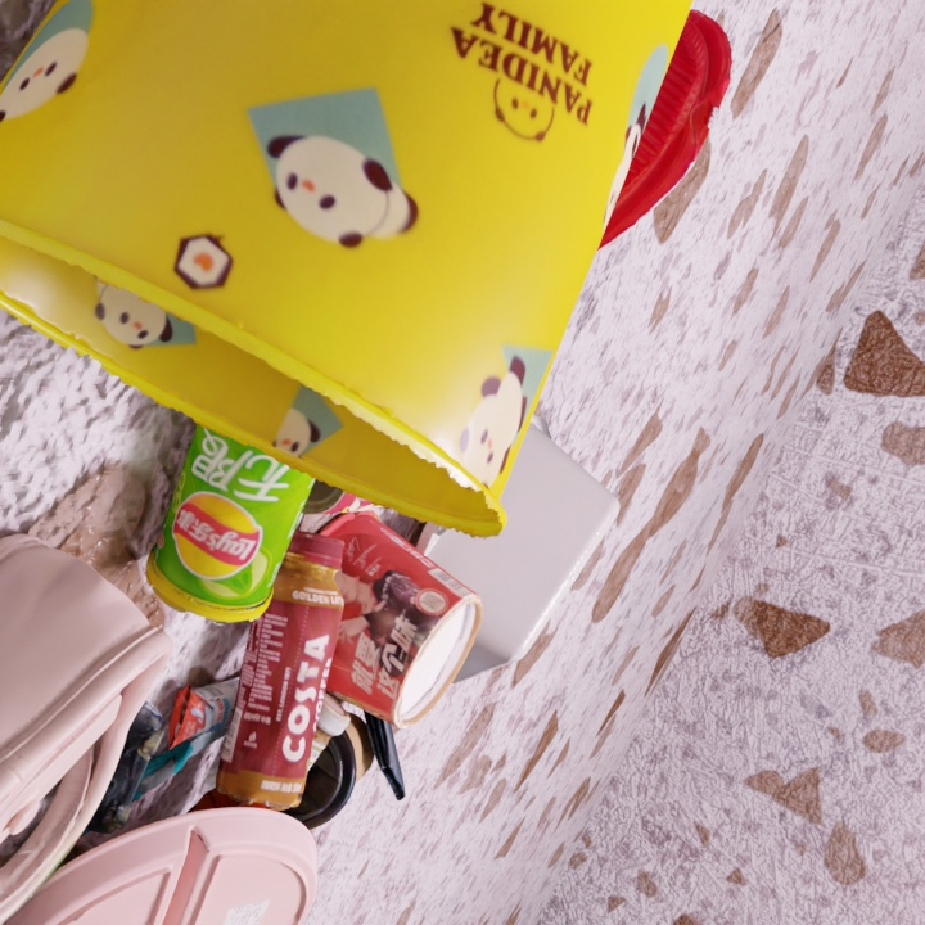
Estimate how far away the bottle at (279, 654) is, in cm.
76.5
